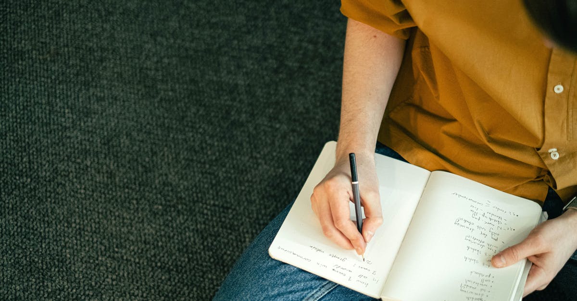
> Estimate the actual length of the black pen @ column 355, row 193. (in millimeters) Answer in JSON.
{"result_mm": 136}
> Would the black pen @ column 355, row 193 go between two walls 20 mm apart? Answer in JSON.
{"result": true}
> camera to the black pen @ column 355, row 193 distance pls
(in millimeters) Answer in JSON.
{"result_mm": 859}
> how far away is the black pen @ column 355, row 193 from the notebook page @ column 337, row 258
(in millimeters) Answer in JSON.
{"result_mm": 89}
